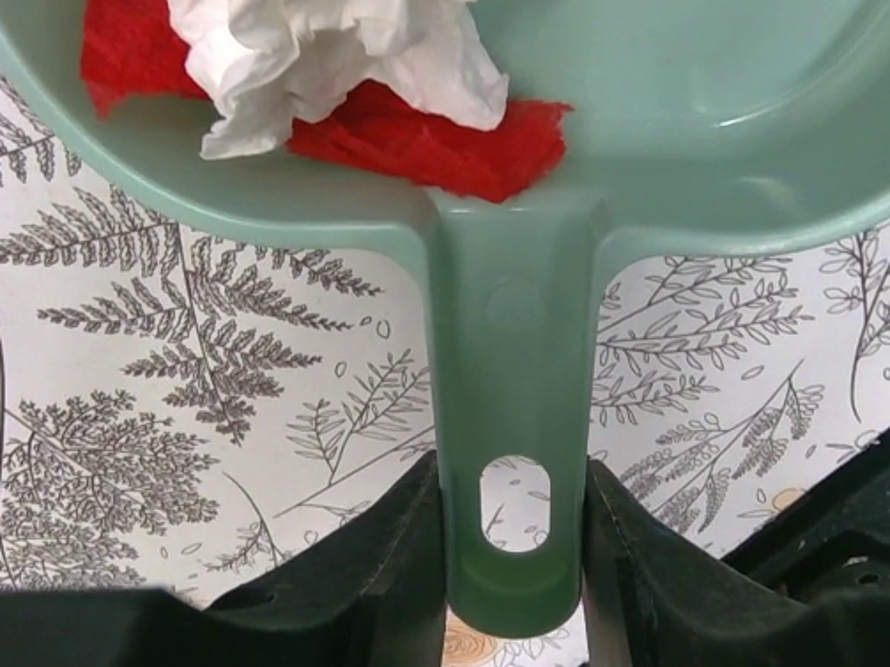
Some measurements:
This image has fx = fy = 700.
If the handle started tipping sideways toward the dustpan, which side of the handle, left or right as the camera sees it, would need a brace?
right
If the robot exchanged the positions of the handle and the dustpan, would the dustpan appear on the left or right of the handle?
left
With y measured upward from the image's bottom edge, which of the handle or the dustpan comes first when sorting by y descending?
the dustpan
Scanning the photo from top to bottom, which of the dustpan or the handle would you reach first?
the dustpan
